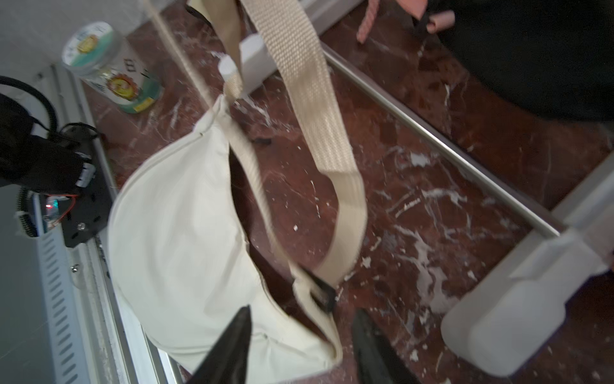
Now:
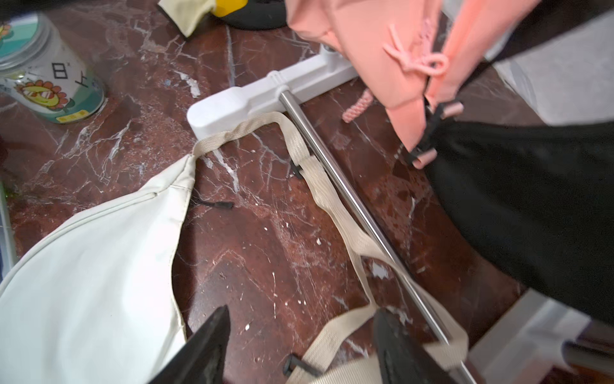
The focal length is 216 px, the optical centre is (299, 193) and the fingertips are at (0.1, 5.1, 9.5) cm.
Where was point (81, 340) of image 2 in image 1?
[170, 252]
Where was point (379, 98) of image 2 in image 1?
out of view
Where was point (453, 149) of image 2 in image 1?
[473, 4]
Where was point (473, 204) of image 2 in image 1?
[513, 53]
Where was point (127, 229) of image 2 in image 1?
[186, 165]
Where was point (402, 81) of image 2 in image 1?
out of view
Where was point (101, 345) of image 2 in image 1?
[184, 256]
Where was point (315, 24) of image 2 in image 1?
out of view
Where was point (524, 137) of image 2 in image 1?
out of view
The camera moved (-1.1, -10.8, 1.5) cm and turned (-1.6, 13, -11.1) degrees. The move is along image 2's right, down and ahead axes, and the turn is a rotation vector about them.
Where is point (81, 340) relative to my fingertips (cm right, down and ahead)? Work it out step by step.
In image 1: (170, 252)
Lens distortion: small
Corrected for the turn = (170, 252) rotated by (1.6, -13, 11.1) degrees = (82, 220)
Disparity in y = 220 − 340 = -120 px
Pixels from centre = 220 − 193 = 27 px
Depth = (focal length × move down − pixels from centre × move ahead) ÷ disparity = (216 × (-10.8) − 27 × 1.5) ÷ (-120) = (-2332.8 − 40.5) ÷ (-120) = -2373.3 ÷ (-120) = 19.8 cm
Right of the camera ≈ -20.1 cm
Down from the camera ≈ 12.6 cm
Offset = (right, down, depth) − fingertips = (-20.1, 12.6, 19.8) − (0.1, 5.1, 9.5) = (-20.2, 7.5, 10.3) cm
Between the fingers? no
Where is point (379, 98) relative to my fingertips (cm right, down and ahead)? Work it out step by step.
In image 1: out of view, so can't triangulate
Estimated depth ≈ 21.0 cm
Right of the camera ≈ 7.8 cm
Down from the camera ≈ -8.6 cm
Offset = (right, down, depth) − fingertips = (7.8, -8.6, 21.0) − (0.1, 5.1, 9.5) = (7.7, -13.7, 11.5) cm
Between the fingers? no
